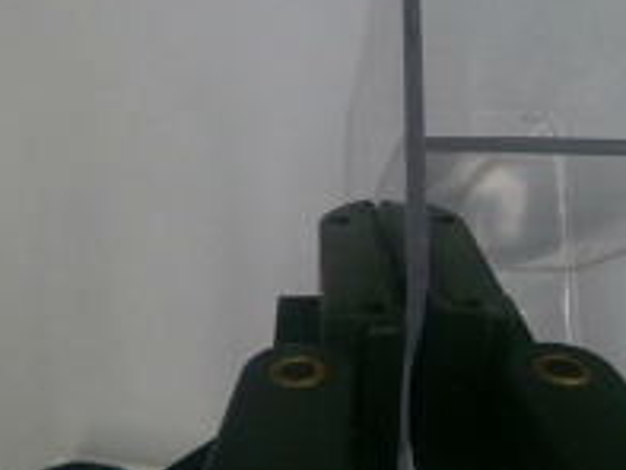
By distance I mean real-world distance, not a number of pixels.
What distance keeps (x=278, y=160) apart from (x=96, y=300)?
7.6 centimetres

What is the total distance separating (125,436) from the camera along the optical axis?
0.676ft

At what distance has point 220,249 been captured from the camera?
8.95 inches

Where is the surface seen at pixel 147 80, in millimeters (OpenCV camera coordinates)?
(-58, -54, 240)

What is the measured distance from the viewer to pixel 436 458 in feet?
0.257

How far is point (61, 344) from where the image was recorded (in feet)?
0.690

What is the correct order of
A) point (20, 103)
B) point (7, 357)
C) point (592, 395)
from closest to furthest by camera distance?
point (592, 395) < point (7, 357) < point (20, 103)

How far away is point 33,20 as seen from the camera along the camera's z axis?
0.239m

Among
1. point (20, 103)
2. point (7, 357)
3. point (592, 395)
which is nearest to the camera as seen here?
point (592, 395)

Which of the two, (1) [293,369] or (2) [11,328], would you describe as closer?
(1) [293,369]

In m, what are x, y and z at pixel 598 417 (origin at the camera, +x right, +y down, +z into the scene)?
(0.026, 0.017, 0.064)

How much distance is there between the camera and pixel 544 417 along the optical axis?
0.212 ft

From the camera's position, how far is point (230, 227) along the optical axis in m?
0.230

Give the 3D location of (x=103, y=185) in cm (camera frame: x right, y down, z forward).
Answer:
(-6.9, -1.6, 22.6)

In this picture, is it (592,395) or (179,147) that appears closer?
(592,395)

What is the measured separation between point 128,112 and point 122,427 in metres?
0.103

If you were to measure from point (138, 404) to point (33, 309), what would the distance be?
4.3 centimetres

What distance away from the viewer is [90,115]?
232 millimetres

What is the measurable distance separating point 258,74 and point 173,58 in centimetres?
3.1

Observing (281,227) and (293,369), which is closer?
(293,369)

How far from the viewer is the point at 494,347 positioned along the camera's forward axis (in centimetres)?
7.6

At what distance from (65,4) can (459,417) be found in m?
0.221
